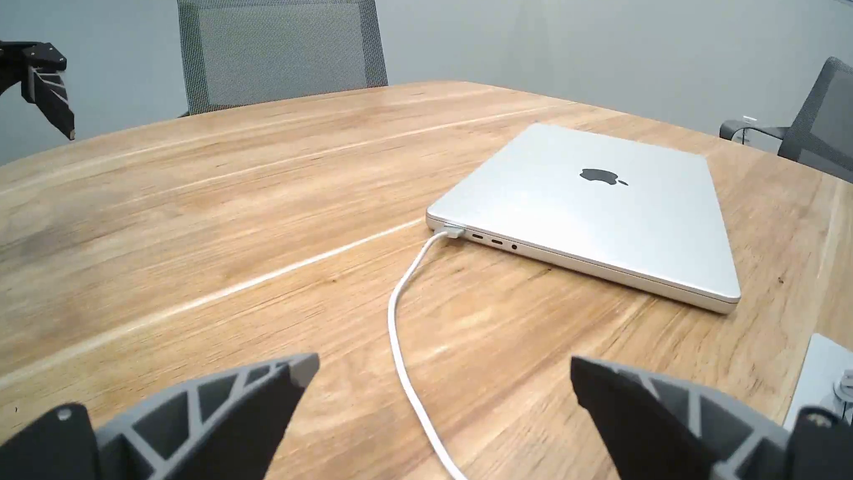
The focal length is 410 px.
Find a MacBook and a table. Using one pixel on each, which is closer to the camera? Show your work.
MacBook: at (595, 203), depth ≈ 33.2 cm
Table: at (204, 248), depth ≈ 28.3 cm
Depths: 28.3 < 33.2
Closer to the camera: table
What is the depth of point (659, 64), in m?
2.108
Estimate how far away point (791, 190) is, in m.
0.445
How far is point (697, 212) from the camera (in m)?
0.325
